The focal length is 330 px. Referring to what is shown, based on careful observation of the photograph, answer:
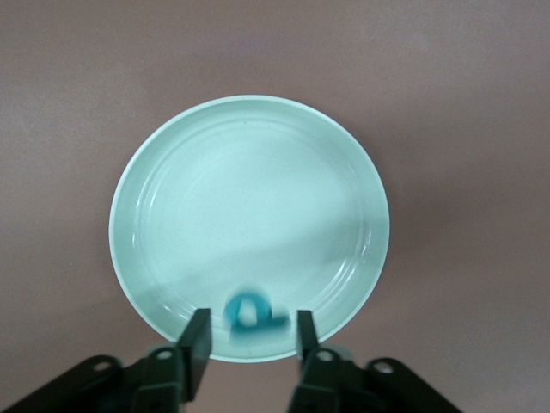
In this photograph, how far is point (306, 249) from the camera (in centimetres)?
26.3

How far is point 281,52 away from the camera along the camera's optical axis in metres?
0.233

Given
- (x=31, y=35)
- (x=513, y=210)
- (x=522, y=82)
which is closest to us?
(x=31, y=35)

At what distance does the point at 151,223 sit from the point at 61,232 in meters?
0.070

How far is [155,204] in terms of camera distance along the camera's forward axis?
9.42 inches

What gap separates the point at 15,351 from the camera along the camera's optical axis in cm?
26.3

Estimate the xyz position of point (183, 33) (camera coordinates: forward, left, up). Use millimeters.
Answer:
(223, 63, 118)

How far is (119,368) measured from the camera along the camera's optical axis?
0.363ft

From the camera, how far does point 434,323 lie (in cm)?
29.8

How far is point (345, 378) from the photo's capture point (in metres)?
0.110

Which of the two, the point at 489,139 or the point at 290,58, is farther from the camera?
the point at 489,139

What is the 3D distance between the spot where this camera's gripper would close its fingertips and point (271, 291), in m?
0.104

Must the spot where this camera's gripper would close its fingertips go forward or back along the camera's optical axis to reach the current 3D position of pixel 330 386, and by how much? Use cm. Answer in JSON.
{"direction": "back", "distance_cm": 6.6}

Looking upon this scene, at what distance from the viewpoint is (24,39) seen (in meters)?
0.214

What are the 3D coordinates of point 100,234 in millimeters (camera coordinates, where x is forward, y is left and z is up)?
(249, 133, -20)

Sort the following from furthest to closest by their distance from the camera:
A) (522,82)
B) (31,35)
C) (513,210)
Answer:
(513,210) > (522,82) > (31,35)

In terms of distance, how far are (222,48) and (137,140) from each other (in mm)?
88

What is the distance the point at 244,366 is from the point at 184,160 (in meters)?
0.183

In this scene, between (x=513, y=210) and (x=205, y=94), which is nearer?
(x=205, y=94)

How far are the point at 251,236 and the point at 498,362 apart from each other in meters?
0.271

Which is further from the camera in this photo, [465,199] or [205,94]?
[465,199]

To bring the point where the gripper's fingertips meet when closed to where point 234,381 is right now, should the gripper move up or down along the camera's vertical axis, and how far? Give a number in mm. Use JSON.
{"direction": "down", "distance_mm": 93}

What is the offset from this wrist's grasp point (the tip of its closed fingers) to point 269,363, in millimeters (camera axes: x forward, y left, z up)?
(127, -4, -77)

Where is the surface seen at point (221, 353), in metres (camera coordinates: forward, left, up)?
(0.256, 0.043, -0.112)

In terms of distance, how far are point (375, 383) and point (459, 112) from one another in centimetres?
22.9

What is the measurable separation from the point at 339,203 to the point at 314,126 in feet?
0.207

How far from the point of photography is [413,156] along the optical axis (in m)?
0.260
